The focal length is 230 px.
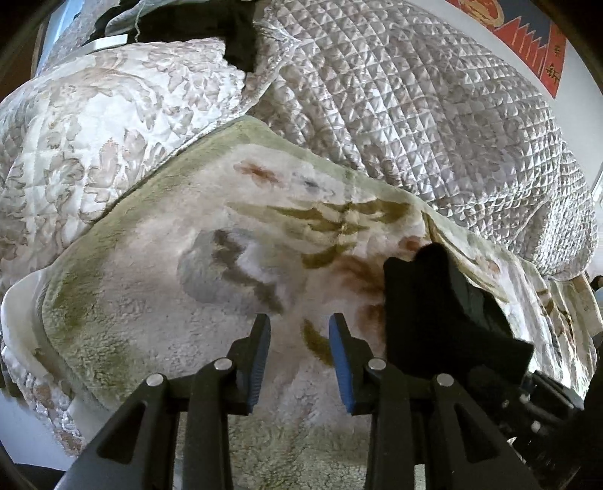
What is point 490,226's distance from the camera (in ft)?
1.548

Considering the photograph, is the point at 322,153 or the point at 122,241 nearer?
the point at 122,241

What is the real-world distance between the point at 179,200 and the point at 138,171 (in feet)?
0.216

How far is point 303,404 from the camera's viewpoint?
128 mm

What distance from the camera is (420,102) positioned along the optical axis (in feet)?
1.166

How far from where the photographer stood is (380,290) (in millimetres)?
230

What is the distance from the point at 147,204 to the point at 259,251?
119 mm

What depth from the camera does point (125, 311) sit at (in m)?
0.124

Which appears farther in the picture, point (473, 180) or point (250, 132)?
point (473, 180)

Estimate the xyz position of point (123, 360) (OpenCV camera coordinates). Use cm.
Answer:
(-11.0, 6.5, 10.5)

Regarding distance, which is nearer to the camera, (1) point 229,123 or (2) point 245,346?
(2) point 245,346

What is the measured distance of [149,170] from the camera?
0.208 metres

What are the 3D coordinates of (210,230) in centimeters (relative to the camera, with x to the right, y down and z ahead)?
(-7.9, -2.5, 19.7)

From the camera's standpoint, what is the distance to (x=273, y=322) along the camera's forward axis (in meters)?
0.162

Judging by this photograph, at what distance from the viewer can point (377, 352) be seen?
0.572 feet

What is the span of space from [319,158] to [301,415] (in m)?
0.410

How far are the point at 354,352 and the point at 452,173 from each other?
516 millimetres

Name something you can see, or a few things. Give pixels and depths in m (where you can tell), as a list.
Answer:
- fleecy floral blanket (158, 302): 0.137 m
- pants (449, 313)
